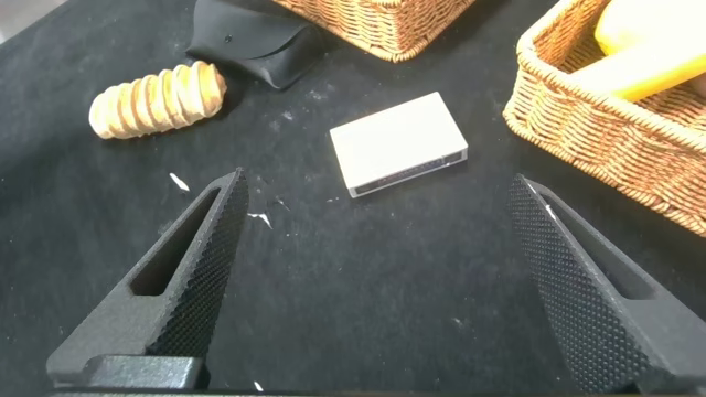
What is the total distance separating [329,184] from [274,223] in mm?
55

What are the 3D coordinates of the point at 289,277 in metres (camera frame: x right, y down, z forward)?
(-0.046, 0.057, 0.270)

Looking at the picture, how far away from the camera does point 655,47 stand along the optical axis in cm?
22.8

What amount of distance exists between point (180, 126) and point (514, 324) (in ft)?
1.144

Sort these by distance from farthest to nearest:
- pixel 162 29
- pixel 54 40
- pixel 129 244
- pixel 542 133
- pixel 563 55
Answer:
pixel 54 40 → pixel 162 29 → pixel 129 244 → pixel 563 55 → pixel 542 133

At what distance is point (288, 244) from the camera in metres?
0.283

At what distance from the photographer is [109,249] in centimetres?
32.2

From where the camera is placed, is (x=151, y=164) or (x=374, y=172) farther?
(x=151, y=164)

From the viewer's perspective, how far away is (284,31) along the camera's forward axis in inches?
13.88

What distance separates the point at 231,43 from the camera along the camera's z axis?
374mm

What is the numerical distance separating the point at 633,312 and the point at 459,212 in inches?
7.53

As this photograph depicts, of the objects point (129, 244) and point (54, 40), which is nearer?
point (129, 244)

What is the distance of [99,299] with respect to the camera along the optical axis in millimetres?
300

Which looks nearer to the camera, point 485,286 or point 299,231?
point 485,286

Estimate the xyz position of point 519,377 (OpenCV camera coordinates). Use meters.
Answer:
(0.098, 0.102, 0.207)

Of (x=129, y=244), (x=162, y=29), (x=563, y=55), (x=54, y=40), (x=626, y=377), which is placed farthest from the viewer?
(x=54, y=40)

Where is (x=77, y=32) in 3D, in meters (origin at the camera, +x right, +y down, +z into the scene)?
(-0.401, -0.249, 0.520)

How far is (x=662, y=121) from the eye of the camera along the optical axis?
0.621 ft

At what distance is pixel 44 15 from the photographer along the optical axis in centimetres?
57.4

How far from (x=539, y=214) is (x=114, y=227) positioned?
35.9 centimetres

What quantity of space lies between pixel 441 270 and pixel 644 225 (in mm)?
133

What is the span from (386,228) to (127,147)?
29.9 cm

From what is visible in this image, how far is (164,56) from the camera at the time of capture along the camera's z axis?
442 millimetres
